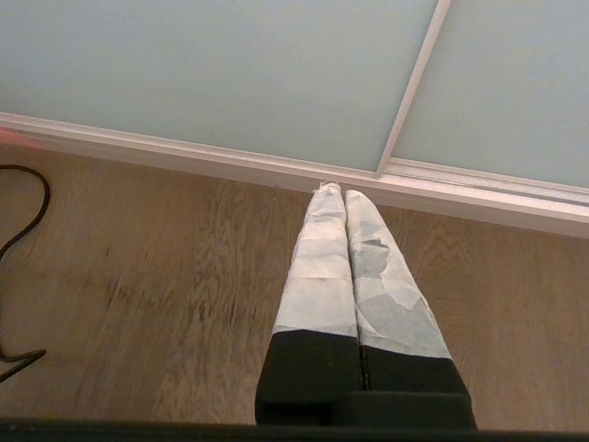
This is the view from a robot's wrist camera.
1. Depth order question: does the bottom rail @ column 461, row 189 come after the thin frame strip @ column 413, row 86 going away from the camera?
yes
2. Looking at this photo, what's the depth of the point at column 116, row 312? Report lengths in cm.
roughly 67.8 centimetres
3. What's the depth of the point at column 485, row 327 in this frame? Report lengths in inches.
roughly 27.1 inches
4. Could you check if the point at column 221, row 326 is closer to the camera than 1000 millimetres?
yes
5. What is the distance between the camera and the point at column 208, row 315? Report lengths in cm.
roughly 67.9 centimetres
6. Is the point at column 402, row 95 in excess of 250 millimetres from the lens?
yes
